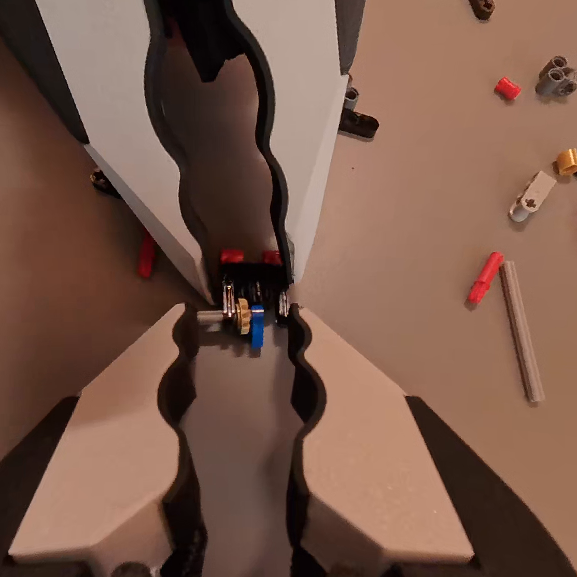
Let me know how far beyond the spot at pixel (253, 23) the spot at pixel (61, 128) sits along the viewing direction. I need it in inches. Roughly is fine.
About 2 inches.

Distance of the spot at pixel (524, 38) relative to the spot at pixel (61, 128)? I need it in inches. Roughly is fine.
Best guess: 8 inches.

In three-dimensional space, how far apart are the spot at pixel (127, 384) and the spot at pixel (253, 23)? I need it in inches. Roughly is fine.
approx 3 inches

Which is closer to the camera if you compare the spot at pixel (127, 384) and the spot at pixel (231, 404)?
The spot at pixel (127, 384).

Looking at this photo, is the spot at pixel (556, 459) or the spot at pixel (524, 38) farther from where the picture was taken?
Probably the spot at pixel (524, 38).

